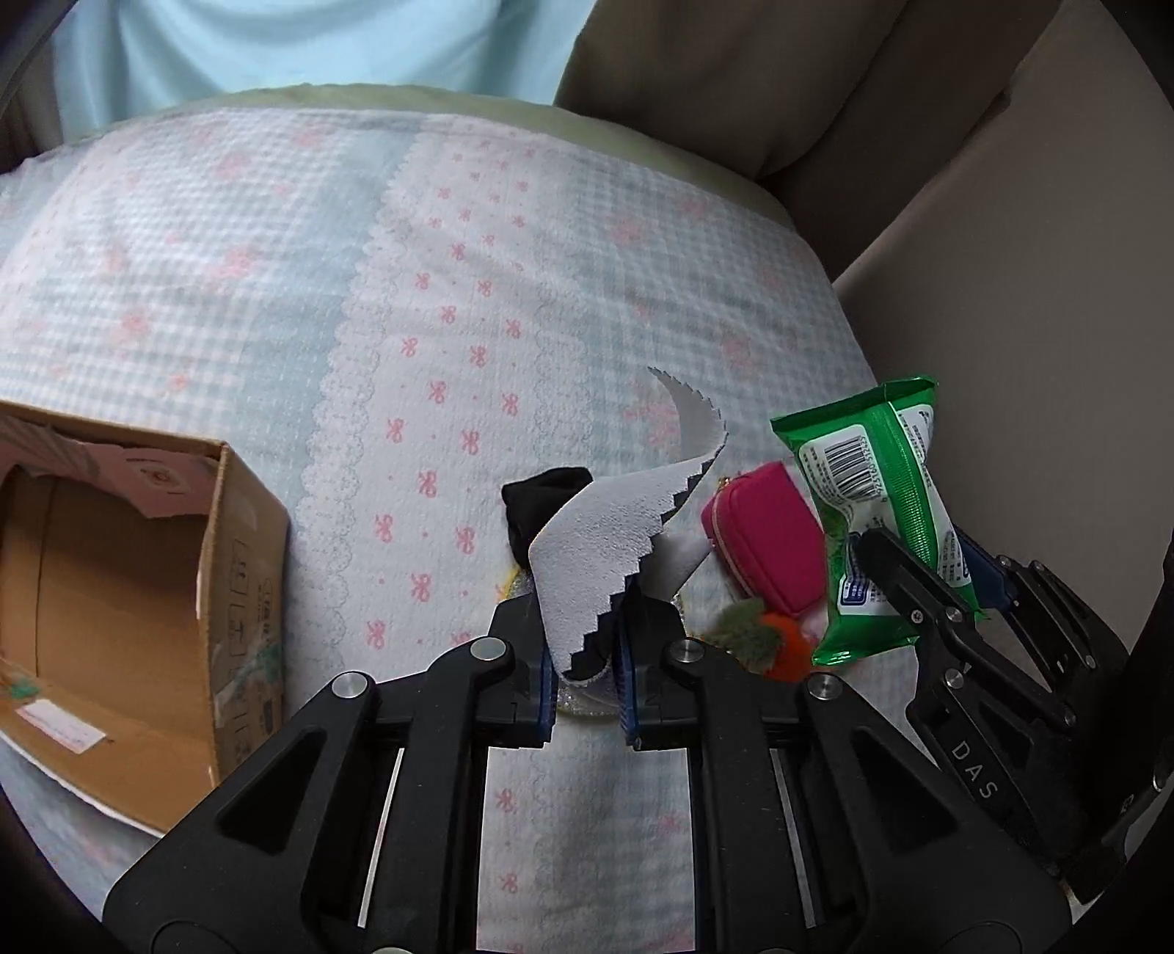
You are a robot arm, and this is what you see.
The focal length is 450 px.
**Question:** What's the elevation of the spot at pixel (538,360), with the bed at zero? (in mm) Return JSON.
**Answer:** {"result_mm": 0}

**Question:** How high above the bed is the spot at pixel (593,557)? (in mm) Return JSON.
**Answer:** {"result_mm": 174}

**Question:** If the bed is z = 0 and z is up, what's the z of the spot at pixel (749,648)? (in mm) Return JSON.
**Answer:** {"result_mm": 49}

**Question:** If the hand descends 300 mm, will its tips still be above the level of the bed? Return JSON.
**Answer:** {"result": false}

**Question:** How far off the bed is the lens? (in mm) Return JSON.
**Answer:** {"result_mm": 257}

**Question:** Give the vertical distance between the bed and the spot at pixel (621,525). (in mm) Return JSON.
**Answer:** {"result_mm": 176}

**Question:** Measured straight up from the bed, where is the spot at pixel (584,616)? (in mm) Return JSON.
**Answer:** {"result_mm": 176}

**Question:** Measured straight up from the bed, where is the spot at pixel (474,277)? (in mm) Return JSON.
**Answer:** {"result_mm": 0}

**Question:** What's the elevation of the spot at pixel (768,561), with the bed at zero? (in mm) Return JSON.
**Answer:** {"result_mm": 39}

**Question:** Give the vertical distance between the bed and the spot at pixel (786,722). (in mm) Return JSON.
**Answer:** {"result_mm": 195}

